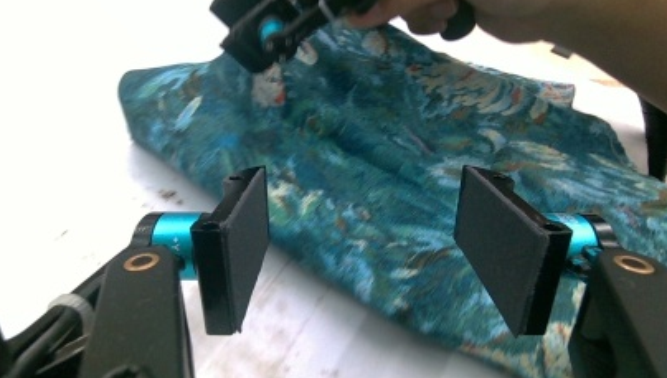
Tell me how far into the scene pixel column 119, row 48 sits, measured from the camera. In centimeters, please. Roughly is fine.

Roughly 28 cm.

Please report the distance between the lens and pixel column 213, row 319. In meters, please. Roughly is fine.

0.08 m or so.

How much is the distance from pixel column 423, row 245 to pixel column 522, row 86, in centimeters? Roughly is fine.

Roughly 17 cm.

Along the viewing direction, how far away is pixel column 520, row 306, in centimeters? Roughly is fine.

Somewhere near 8 cm.

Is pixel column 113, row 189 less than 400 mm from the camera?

yes

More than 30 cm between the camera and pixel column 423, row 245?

no

